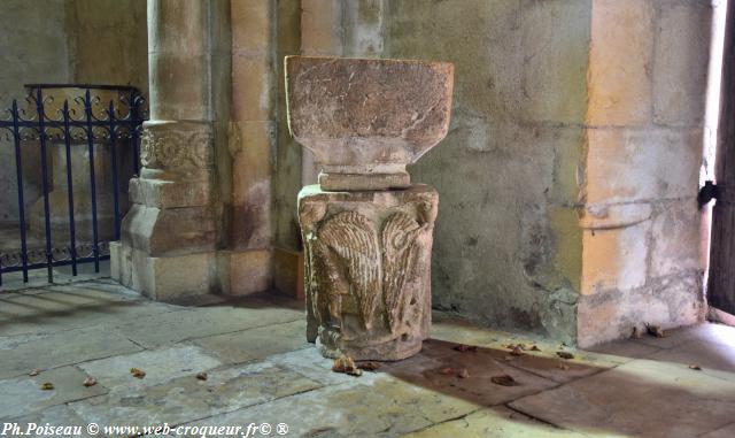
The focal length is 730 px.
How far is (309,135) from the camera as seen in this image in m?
2.87

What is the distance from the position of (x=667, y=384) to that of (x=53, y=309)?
3160 millimetres

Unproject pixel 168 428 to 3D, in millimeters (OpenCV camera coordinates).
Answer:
(-663, 695, 2414)

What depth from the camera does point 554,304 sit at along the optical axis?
340 cm

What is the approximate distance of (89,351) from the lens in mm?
3279

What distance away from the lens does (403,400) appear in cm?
267

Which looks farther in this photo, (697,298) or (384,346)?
(697,298)

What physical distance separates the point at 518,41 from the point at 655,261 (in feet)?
4.15

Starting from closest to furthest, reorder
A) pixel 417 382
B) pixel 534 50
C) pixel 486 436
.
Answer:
pixel 486 436, pixel 417 382, pixel 534 50

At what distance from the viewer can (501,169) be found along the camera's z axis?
3578mm

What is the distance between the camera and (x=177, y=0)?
4.22 meters

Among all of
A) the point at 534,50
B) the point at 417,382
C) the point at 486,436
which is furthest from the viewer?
the point at 534,50

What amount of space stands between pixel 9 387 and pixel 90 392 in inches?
12.9

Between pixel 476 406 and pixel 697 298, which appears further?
pixel 697 298

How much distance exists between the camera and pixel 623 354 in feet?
10.6

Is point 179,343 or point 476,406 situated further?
point 179,343

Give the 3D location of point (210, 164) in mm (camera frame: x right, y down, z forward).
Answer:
(-949, -327, 4395)

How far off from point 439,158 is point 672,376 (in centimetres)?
160

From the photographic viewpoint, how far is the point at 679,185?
3623mm

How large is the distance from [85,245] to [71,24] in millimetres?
3043

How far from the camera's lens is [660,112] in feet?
11.4

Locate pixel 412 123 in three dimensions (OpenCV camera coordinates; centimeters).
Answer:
(18, -38, 292)

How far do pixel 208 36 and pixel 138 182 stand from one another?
99 cm
